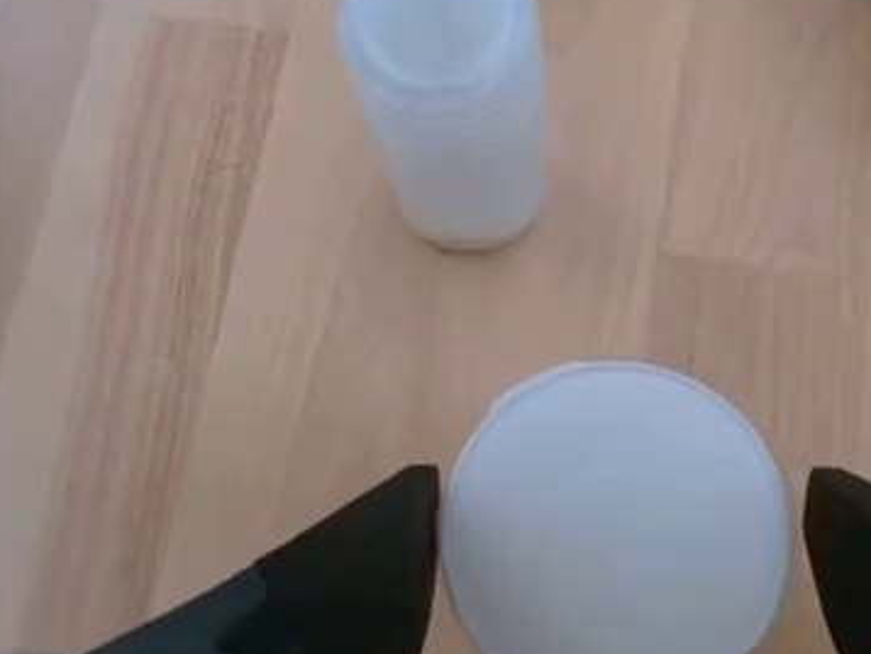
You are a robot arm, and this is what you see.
Suppose the image is a map with north at the bottom. Is the round white cap seen at x=616, y=518 north of the white-capped bottle seen at x=442, y=30?
Answer:
Yes.
Rotate the picture 90 degrees clockwise: which edge, top or bottom, is the round white cap seen at x=616, y=518 now closer to?
Answer:
Bottom.
Measuring each object's horizontal distance from the right edge of the image, which is farther, the round white cap seen at x=616, y=518 or the white-capped bottle seen at x=442, y=30?
Answer:
The white-capped bottle.
